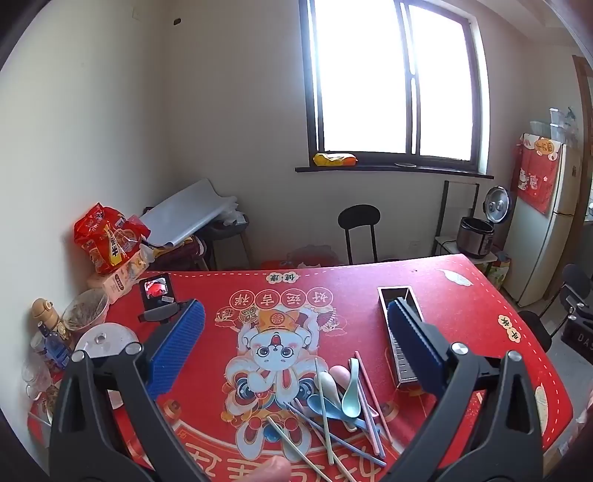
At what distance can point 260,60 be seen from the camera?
3.372 feet

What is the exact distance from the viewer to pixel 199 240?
3.388 ft

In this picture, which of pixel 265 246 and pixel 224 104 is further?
pixel 265 246

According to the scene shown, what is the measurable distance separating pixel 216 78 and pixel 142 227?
3.203 ft

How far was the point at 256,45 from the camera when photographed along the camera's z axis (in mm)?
977

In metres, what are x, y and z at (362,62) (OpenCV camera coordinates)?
(0.424, -1.129, 1.099)

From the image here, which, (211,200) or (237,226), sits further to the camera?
(211,200)

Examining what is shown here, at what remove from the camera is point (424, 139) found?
1348mm

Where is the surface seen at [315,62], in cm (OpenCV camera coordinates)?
(11.8, -106.4, 108.2)

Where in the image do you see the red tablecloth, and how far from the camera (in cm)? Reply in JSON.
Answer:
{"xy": [296, 289], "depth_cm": 66.0}

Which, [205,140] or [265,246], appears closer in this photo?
[205,140]

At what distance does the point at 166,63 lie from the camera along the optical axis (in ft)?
3.138

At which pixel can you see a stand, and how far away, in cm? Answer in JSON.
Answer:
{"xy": [158, 292], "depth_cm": 46.9}

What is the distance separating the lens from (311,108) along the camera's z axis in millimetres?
1183

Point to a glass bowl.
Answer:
[85, 313]

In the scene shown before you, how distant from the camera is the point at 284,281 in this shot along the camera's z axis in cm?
69.4

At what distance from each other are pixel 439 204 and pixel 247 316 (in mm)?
1505

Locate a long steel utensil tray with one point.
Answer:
(404,372)

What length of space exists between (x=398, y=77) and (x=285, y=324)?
158.5cm

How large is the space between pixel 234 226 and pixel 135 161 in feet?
2.116

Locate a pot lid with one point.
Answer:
(105,339)

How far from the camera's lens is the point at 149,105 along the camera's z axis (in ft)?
3.046
